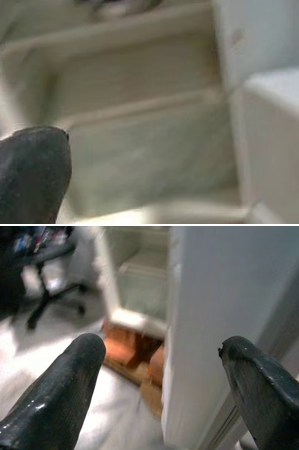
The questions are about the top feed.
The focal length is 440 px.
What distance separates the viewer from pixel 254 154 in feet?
1.910

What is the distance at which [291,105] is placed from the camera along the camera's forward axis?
17.84 inches

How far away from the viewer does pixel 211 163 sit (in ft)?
2.825

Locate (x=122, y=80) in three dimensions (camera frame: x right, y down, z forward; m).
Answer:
(-0.050, -0.060, 0.851)

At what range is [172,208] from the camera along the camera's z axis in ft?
2.918

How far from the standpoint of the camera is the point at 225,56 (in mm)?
504

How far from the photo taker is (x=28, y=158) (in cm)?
8.0

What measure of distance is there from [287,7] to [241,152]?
202 mm

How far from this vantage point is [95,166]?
0.841 m

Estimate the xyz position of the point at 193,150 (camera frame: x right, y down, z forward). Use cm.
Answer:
(8.6, 7.6, 84.0)

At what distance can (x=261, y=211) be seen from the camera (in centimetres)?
63.8

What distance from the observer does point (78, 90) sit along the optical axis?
85.0 centimetres

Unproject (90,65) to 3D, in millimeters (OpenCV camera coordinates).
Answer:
(-121, -96, 923)
